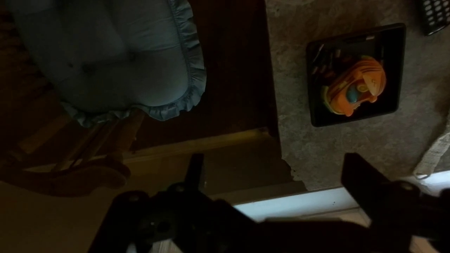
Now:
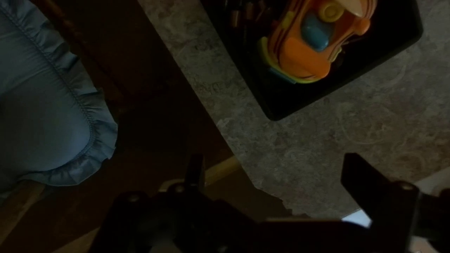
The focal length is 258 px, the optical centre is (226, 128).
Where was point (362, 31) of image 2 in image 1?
[372, 101]
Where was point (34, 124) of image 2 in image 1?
[157, 76]
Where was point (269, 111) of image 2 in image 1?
[314, 120]
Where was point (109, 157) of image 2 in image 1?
[188, 110]
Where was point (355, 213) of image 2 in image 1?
[327, 189]
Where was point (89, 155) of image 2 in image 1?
[176, 104]
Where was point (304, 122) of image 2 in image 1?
[323, 131]
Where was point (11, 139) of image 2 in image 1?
[137, 80]
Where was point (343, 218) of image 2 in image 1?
[319, 190]
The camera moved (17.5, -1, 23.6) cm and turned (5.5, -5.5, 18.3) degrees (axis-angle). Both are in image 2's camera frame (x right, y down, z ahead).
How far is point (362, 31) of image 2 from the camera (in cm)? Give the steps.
In image 1: (372, 101)
Lens distortion: small
With the camera's turn undone = (372, 101) rotated by (-5.5, 5.5, -18.3) degrees = (391, 74)
Shift in y = 74 − 31 = 43 px
Pixels from centre = 74 − 128 = -54 px
Depth = (focal length × move down − pixels from centre × move ahead) ÷ shift = (258 × (-1) − (-54) × 23.6) ÷ 43 = (-258 − (-1274.4)) ÷ 43 = 1016.4 ÷ 43 = 23.6 cm
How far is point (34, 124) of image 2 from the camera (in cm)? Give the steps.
In image 1: (157, 76)
Lens distortion: small
With the camera's turn undone = (157, 76) rotated by (-5.5, 5.5, -18.3) degrees = (175, 121)
Shift in x = 175 − 34 = 141 px
Pixels from centre = 175 − 226 = -51 px
Depth = (focal length × move right − pixels from centre × move ahead) ÷ shift = (258 × 17.5 − (-51) × 23.6) ÷ 141 = (4515 − (-1203.6)) ÷ 141 = 5718.6 ÷ 141 = 40.6 cm
